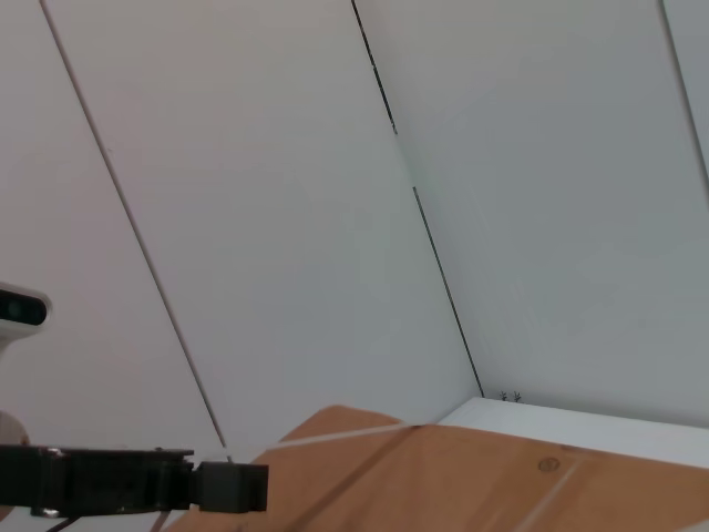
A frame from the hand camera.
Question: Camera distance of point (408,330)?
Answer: 105.1 centimetres

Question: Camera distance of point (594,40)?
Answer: 69.9 centimetres

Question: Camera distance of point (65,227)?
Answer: 77.4 centimetres

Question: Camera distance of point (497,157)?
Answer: 87.9 centimetres

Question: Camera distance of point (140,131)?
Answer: 82.1 centimetres

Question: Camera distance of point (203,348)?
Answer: 86.2 centimetres

